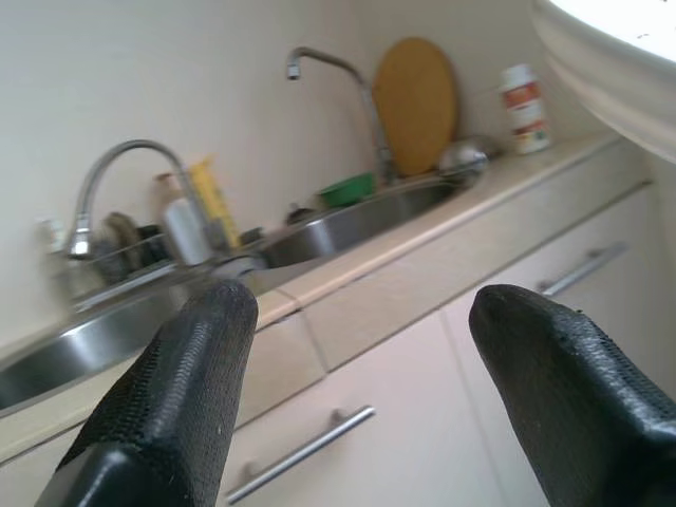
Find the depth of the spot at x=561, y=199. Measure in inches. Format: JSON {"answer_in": 21.2}
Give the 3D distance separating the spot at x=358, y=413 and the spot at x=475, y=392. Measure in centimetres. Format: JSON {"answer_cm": 16.9}
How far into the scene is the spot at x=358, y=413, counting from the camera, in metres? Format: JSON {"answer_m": 0.417}
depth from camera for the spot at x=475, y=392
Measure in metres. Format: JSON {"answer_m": 0.507}
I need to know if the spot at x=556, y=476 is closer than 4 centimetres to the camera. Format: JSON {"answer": false}
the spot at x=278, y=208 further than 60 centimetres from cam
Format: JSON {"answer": true}
